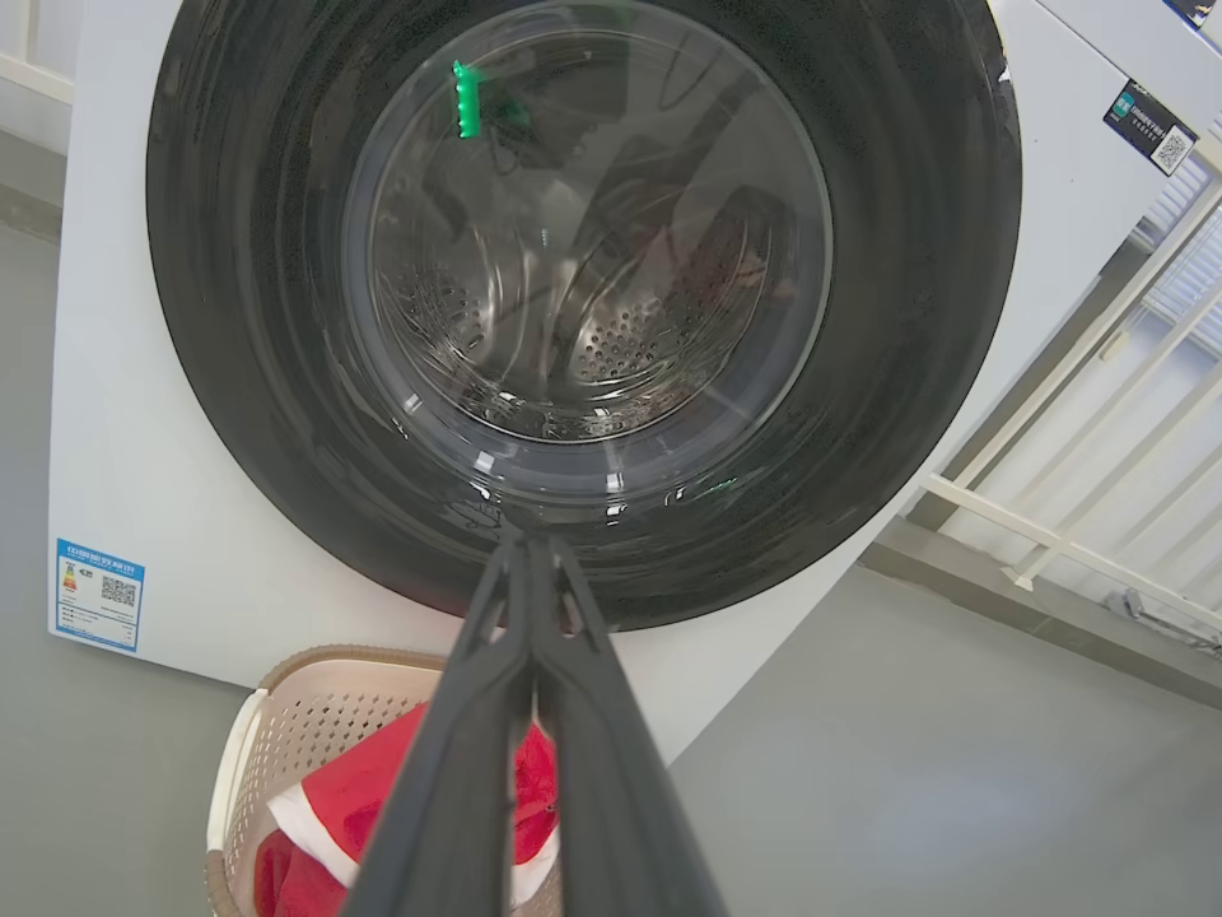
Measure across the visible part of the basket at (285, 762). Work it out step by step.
Actual size ≈ 17.6 cm
Endpoints: (206, 862), (377, 649)
Size in pixels = sqrt((377 - 206)^2 + (862 - 649)^2) = 273 px
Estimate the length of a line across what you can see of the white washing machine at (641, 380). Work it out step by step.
Actual size ≈ 62.8 cm
Endpoints: (55, 380), (1012, 380)
Size in pixels = 1012 - 55 = 957 px
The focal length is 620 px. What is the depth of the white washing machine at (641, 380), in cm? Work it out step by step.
Depth = focal length * actual size / size in pixels = 620 * 62.8 / 957 = 40.7 cm
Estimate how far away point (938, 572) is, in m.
1.320
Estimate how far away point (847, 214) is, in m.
0.333
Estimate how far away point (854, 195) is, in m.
0.327
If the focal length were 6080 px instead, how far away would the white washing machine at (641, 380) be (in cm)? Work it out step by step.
Depth = focal length * actual size / size in pixels = 6080 * 62.8 / 957 = 399.0 cm
